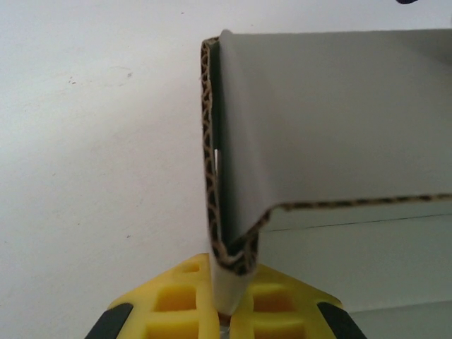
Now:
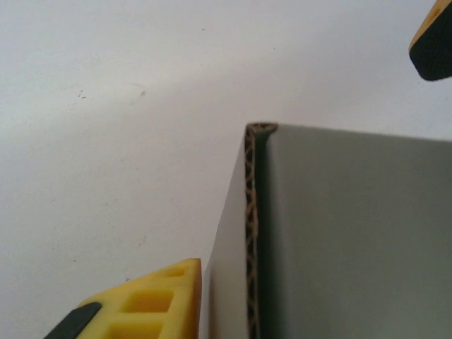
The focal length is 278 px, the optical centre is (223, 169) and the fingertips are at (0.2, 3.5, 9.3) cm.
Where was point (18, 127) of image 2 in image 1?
[15, 114]
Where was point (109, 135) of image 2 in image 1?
[101, 114]
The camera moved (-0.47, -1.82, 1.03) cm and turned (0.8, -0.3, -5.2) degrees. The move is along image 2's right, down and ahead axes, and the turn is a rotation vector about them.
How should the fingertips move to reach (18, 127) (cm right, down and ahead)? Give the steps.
In image 1: (15, 114)
Lens distortion: small
Corrected for the turn = (15, 114) rotated by (-0.8, 0.3, 5.2) degrees = (24, 100)
Shift in y = 100 - 127 = -27 px
Pixels from centre = 100 - 169 = -69 px
Depth = (focal length * move down - pixels from centre * move ahead) / shift = (278 * (-1.82) - (-69) * 1.03) / (-27) = (-505.96 - (-71.07)) / (-27) = -434.89 / (-27) = 16.1 cm
Right of the camera ≈ -12.1 cm
Down from the camera ≈ -2.5 cm
Offset = (right, down, depth) - fingertips = (-12.1, -2.5, 16.1) - (0.2, 3.5, 9.3) = (-12.3, -6.0, 6.8) cm
Between the fingers? no
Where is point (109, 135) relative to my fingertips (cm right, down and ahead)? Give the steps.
In image 1: (101, 114)
Lens distortion: small
Corrected for the turn = (101, 114) rotated by (-0.8, 0.3, 5.2) degrees = (108, 107)
Shift in y = 107 - 135 = -28 px
Pixels from centre = 107 - 169 = -62 px
Depth = (focal length * move down - pixels from centre * move ahead) / shift = (278 * (-1.82) - (-62) * 1.03) / (-28) = (-505.96 - (-63.86)) / (-28) = -442.1 / (-28) = 15.8 cm
Right of the camera = (x - centre x) * depth / focal length = (109 - 223) * 15.8 / 278 = -6.5 cm
Down from the camera = (y - centre y) * depth / focal length = (135 - 169) * 15.8 / 278 = -1.9 cm
Offset = (right, down, depth) - fingertips = (-6.5, -1.9, 15.8) - (0.2, 3.5, 9.3) = (-6.7, -5.4, 6.5) cm
Between the fingers? no
